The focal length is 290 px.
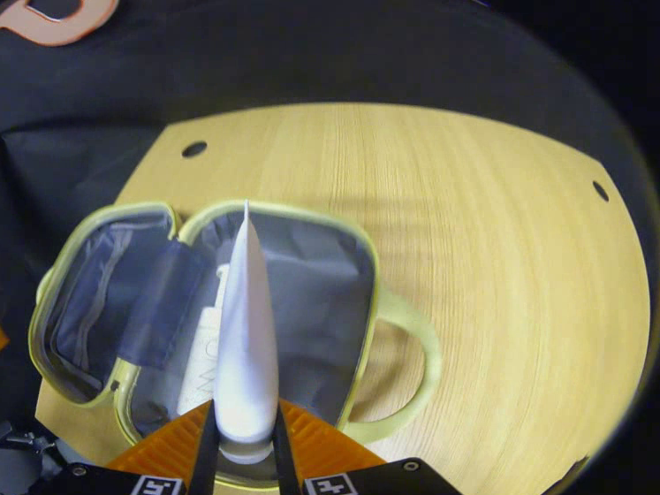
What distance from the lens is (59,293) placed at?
25.0cm

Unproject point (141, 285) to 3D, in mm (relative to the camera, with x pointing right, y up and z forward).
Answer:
(-224, -48, 284)

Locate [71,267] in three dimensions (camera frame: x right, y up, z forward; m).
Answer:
(-0.355, -0.020, 0.274)

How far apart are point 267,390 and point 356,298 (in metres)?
0.19

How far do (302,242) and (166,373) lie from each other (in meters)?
0.22

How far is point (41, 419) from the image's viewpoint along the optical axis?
18.5 centimetres

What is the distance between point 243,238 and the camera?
0.13 metres

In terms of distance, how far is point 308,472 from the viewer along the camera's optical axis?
6.7cm

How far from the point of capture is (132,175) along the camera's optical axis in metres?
0.47

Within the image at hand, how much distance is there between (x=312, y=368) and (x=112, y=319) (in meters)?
0.25

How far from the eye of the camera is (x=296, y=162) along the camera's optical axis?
44.0 centimetres

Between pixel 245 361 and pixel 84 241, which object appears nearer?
pixel 245 361

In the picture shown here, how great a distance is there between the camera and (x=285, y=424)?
0.334 ft

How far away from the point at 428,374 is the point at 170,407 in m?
0.27

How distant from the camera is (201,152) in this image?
1.573 ft

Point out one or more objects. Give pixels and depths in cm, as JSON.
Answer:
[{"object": "white tube", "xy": [246, 327], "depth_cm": 10.4}]

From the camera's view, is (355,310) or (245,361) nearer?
(245,361)

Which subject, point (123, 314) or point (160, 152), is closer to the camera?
point (123, 314)
